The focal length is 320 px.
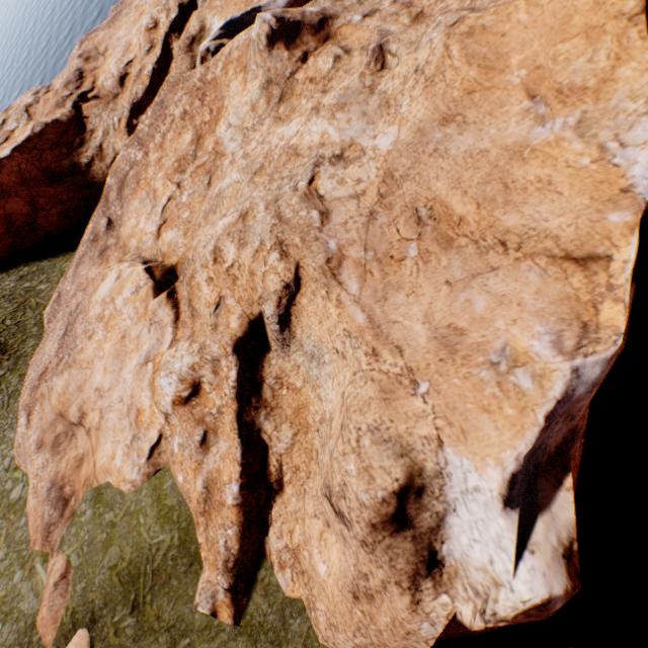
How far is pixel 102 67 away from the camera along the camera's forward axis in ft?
136

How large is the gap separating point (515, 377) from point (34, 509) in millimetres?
24844

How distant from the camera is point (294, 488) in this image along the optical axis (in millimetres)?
14195

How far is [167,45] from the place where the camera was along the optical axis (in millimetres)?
34938

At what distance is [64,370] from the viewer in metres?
21.5

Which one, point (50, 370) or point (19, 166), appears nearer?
point (50, 370)

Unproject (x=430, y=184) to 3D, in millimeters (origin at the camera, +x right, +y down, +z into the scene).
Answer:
(4636, -6042, 14062)

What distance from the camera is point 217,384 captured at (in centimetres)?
1542

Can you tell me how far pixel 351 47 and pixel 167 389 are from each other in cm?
2371

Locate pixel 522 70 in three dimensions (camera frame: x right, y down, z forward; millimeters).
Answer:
(7896, -10066, 12859)

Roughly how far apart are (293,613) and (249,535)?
347 centimetres

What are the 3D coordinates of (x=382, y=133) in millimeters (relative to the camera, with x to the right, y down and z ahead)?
(2869, -9407, 15969)

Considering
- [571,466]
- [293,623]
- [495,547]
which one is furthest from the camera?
[293,623]

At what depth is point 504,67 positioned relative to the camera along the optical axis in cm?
1319

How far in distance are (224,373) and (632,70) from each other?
19.4m

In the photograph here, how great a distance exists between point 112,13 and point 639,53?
6716 centimetres

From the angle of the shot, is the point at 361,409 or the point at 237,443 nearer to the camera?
the point at 361,409

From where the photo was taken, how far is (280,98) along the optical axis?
22328 millimetres

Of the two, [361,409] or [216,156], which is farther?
[216,156]

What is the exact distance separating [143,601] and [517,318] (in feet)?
64.1

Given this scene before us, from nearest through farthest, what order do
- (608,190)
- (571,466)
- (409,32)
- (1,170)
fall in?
(571,466) → (608,190) → (409,32) → (1,170)

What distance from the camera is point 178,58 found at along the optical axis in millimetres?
29531

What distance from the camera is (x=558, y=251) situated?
1088cm
